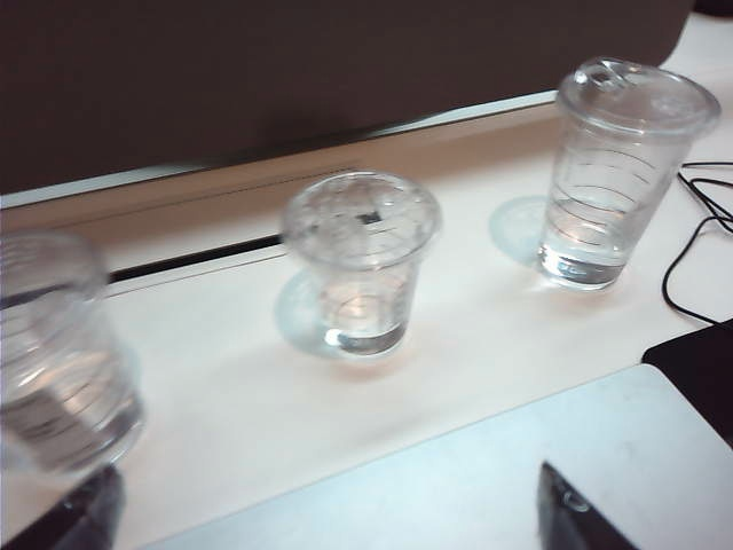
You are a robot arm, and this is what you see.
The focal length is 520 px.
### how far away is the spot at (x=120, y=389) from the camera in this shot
29.2 cm.

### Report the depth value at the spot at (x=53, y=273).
25.7 cm.

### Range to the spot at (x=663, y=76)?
34.5 cm.

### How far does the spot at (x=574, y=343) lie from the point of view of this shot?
36.9 cm.

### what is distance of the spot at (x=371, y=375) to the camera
35.1 cm.

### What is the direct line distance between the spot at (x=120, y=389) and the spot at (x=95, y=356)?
3.7 cm.

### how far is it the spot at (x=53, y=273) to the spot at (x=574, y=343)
32.3 cm.

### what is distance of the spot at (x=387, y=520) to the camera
26.4 cm.

